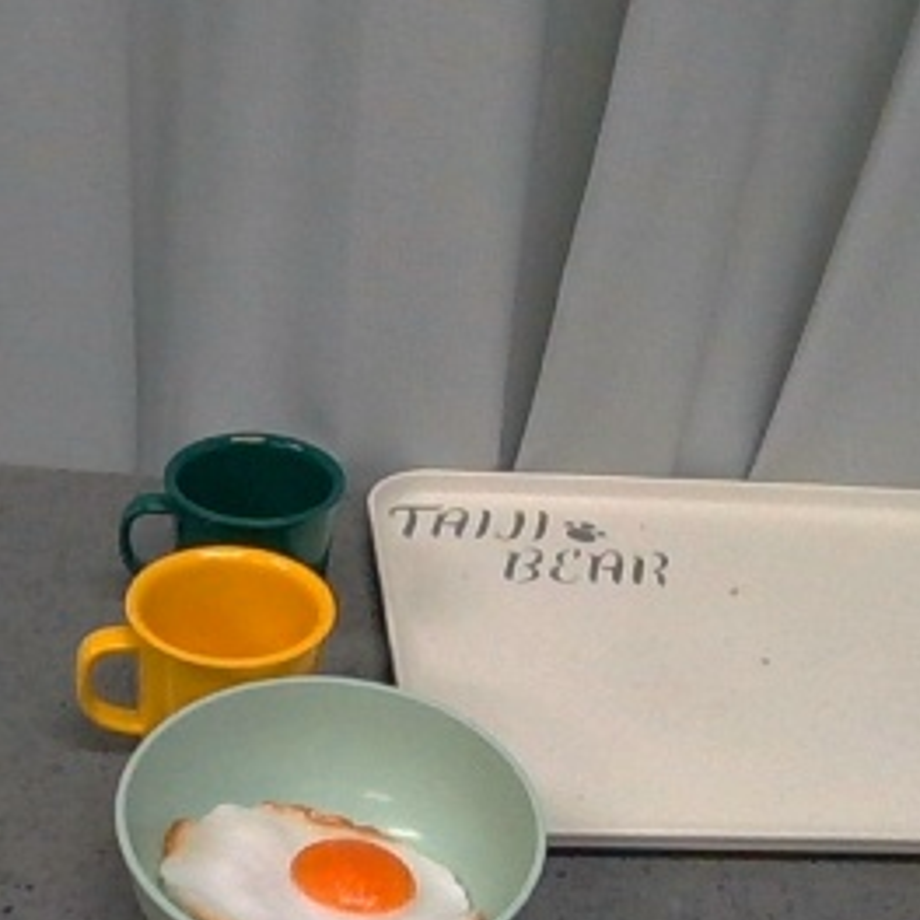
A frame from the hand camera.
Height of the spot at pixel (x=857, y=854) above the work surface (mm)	0
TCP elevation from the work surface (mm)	275
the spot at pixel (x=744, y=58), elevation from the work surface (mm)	232
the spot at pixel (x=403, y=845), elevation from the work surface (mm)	20
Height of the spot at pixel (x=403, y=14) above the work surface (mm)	239
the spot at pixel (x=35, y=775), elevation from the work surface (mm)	0
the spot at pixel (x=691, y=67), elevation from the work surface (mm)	227
